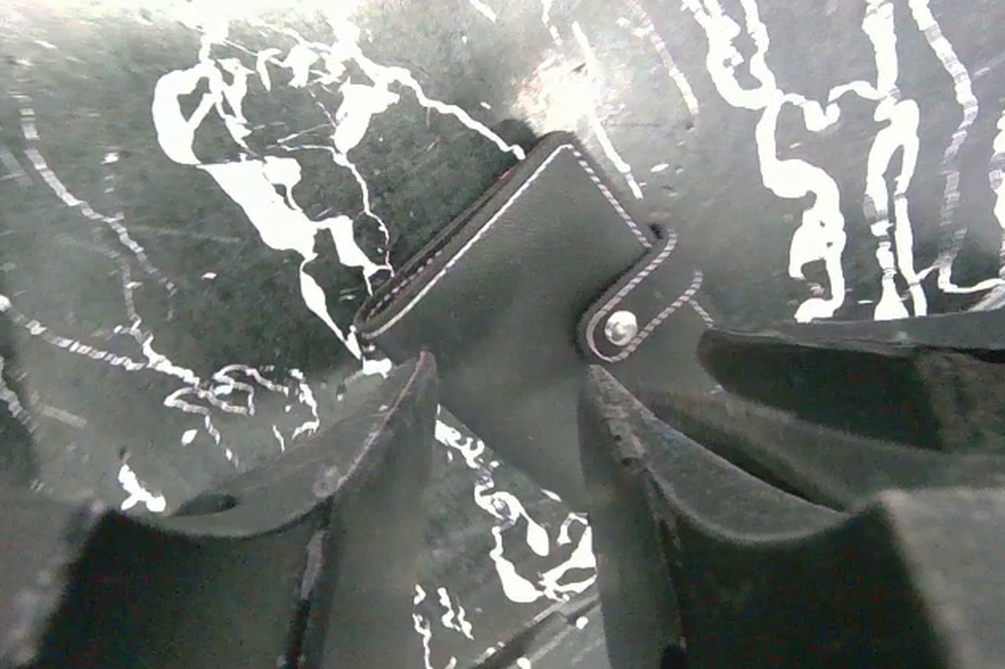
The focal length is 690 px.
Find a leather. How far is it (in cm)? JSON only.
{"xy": [547, 262], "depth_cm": 18.5}
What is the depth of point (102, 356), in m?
0.164
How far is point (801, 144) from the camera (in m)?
0.224
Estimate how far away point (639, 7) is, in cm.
18.6
